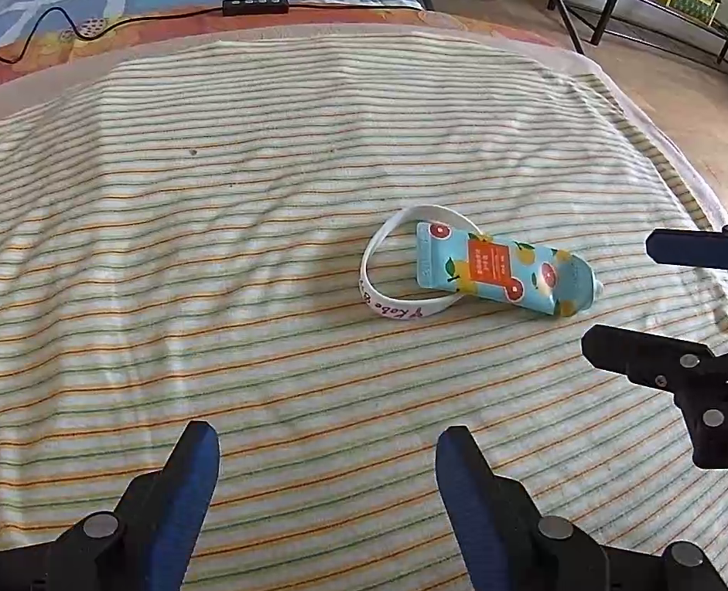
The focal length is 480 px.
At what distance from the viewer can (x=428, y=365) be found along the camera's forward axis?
0.682 feet

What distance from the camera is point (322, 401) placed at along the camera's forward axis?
19.0 cm

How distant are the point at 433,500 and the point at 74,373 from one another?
0.156 m

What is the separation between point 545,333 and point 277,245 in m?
0.141

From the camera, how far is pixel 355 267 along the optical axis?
23.0 cm

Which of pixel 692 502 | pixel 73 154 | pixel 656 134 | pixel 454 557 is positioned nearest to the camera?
pixel 454 557

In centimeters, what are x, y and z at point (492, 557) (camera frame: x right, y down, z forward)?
(2.4, 4.7, 7.5)

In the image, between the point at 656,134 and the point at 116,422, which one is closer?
the point at 116,422

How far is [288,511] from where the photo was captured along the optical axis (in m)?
0.162

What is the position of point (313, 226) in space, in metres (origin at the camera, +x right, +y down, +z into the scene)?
(-0.025, -0.035, 0.238)

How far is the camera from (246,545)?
0.152 meters

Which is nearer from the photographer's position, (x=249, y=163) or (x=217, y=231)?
(x=217, y=231)

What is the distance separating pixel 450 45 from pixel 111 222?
32.4 centimetres

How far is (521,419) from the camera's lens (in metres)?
0.200

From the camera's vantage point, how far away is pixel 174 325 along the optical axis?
0.194 m

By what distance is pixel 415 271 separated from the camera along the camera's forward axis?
0.235m

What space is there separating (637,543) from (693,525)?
0.044 m
